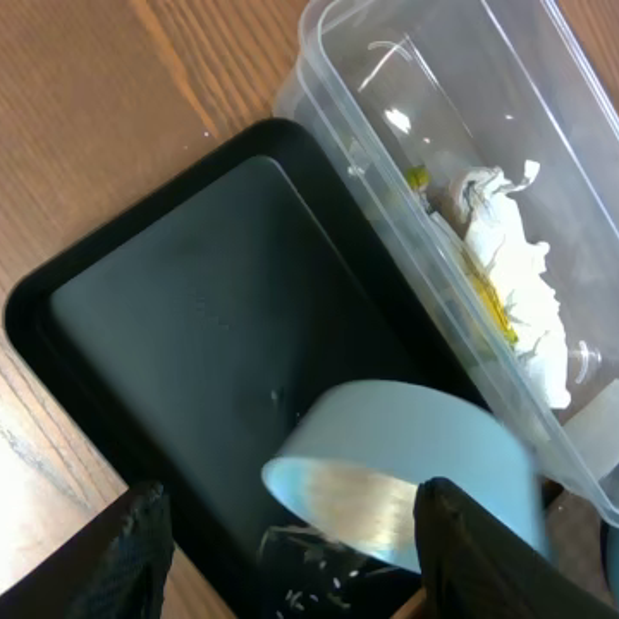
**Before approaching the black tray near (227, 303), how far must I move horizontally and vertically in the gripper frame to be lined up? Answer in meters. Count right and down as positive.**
(-0.04, 0.07)

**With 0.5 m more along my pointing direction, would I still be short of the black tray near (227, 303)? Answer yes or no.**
no

